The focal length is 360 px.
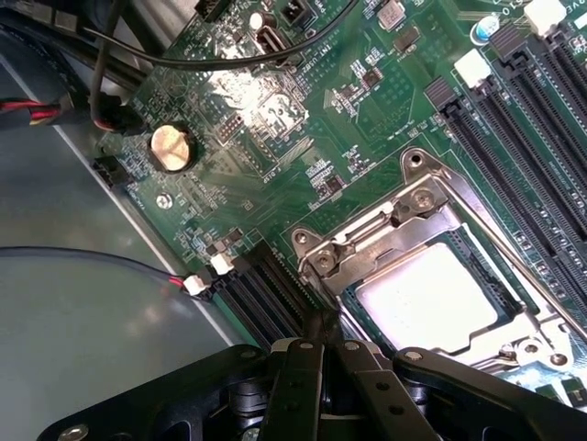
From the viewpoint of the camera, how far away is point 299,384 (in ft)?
0.289

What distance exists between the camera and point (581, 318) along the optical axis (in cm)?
12.9

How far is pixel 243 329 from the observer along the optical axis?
0.183 metres

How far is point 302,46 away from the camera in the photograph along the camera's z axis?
0.369ft

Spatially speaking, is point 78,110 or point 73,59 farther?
point 73,59

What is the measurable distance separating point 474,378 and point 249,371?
0.060 m

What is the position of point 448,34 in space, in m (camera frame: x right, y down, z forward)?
(0.050, -0.062, 0.116)

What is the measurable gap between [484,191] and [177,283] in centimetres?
13.7

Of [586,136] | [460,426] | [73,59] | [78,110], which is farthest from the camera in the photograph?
[73,59]

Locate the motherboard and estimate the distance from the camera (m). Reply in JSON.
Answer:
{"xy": [303, 118], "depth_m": 0.141}

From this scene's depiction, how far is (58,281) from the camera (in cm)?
13.6

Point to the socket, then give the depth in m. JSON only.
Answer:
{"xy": [431, 266], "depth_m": 0.135}

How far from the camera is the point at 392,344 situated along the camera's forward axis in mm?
156

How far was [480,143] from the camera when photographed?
0.122m

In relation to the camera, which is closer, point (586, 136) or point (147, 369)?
point (586, 136)

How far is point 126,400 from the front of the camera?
3.26 inches

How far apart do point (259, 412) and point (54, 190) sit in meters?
0.128

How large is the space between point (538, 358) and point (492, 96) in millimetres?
100

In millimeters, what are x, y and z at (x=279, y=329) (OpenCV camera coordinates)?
(-7, 50, 173)
